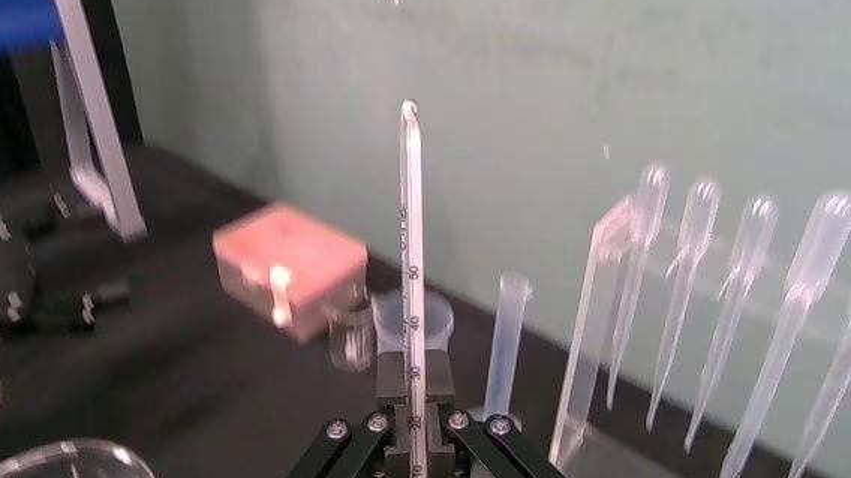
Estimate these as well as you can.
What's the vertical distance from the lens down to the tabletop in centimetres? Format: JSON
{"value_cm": 35.7}
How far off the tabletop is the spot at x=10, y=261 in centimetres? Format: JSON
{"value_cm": 12.5}
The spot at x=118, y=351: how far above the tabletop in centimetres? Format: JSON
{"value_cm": 0.0}
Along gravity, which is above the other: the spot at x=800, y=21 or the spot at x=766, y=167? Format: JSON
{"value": "spot at x=800, y=21"}
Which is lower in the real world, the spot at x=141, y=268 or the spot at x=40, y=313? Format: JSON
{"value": "spot at x=141, y=268"}
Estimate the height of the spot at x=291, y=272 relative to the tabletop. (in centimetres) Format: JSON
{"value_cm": 5.1}
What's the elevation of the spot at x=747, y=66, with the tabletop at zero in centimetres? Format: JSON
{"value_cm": 18.1}
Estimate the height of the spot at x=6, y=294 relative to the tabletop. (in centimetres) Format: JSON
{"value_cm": 11.7}
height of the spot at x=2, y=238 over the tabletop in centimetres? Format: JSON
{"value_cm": 13.1}
